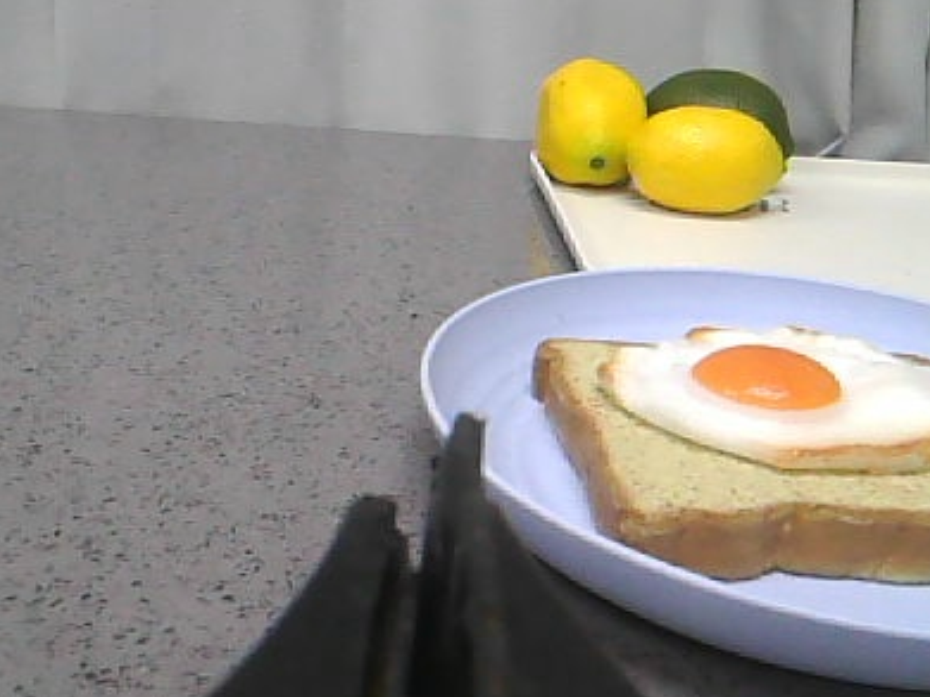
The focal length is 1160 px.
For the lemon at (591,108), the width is 0.06 m.
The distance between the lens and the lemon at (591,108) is 0.64 m.
